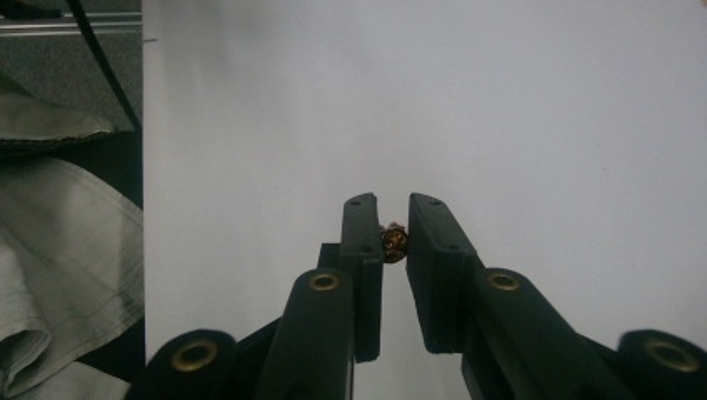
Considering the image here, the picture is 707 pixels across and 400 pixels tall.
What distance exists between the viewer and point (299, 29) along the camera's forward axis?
0.265 metres

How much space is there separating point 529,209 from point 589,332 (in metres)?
0.076

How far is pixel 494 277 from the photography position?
6.9 cm

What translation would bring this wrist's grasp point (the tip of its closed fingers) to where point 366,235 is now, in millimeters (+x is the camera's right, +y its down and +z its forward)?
(-6, 2, -31)

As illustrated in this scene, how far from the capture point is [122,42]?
42.20 inches

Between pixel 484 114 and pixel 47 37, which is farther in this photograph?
pixel 47 37

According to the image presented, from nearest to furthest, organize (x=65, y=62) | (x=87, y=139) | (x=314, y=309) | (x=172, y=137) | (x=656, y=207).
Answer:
(x=314, y=309) → (x=172, y=137) → (x=656, y=207) → (x=87, y=139) → (x=65, y=62)

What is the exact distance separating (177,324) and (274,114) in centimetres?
13.2

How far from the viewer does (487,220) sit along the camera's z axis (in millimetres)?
220

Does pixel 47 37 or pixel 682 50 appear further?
pixel 47 37

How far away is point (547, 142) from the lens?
254 millimetres

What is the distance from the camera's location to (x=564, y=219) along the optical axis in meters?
0.228

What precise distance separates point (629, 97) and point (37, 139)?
1.563ft

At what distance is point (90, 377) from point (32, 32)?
127.0cm

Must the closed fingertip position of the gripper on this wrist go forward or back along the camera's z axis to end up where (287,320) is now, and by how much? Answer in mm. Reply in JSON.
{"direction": "back", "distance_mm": 54}

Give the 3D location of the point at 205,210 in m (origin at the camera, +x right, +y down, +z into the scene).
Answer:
(-0.080, 0.006, 0.198)

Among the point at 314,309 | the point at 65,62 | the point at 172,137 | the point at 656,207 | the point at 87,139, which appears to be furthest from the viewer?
the point at 65,62

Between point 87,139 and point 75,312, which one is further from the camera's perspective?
point 87,139

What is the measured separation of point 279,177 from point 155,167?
0.069 m

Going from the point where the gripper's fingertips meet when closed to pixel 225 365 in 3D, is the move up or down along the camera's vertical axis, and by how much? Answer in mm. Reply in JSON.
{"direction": "down", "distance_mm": 18}

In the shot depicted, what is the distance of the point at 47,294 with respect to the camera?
224mm

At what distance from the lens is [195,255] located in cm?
18.7

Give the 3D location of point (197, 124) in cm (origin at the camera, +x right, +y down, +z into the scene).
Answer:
(-9.4, -4.6, 21.9)

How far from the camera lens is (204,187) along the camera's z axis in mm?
203

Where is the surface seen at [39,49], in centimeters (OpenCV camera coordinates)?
(-88.6, -42.6, 101.8)

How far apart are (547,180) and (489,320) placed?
210mm

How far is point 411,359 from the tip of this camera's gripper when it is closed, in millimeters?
102
